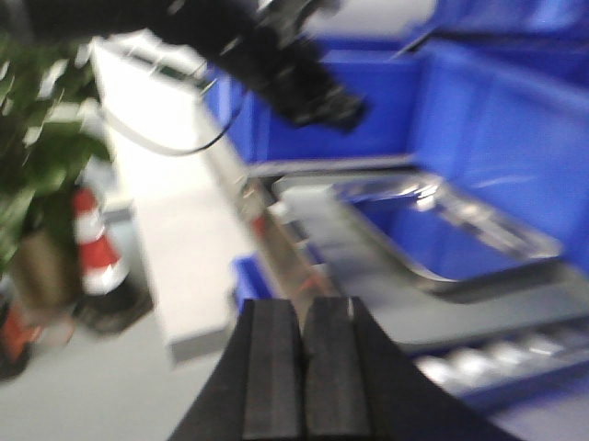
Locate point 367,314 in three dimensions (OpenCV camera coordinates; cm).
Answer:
(1.7, 2.6, 10.7)

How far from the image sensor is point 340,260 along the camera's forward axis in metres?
0.481

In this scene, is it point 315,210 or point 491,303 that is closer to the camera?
point 491,303

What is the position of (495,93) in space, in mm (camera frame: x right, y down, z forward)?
(235, -131, 542)

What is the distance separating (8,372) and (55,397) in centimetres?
16.4

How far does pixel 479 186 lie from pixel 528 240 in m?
0.111

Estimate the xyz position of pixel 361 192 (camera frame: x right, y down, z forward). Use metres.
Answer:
(0.089, -0.017, 0.617)

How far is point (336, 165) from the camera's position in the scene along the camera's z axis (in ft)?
2.197

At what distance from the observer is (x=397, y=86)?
0.670 m

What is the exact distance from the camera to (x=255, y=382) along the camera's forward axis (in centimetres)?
8.4

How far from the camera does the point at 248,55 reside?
1.099 ft

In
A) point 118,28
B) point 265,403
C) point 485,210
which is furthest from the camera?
point 485,210

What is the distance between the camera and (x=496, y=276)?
421 mm

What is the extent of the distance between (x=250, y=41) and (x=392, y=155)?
0.427 m

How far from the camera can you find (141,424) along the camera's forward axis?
1111 millimetres

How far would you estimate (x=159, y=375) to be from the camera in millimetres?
1230

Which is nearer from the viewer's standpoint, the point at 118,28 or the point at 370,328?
the point at 370,328

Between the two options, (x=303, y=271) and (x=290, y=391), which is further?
(x=303, y=271)

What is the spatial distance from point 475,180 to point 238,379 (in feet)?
1.839

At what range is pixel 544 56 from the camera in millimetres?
720

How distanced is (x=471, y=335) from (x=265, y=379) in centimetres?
34.7

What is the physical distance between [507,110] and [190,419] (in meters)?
0.538

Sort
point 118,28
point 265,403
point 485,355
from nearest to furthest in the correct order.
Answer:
point 265,403 → point 118,28 → point 485,355
